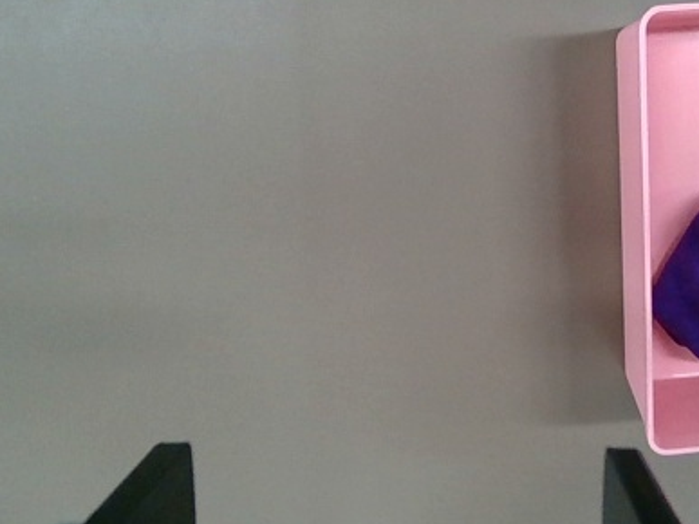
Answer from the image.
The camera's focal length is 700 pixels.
Query: What tool-frame translation puts the tip on the pink bin at [638, 224]?
Result: To get to the pink bin at [638, 224]: 5.9 inches right, 0.3 inches up and 13.6 inches forward.
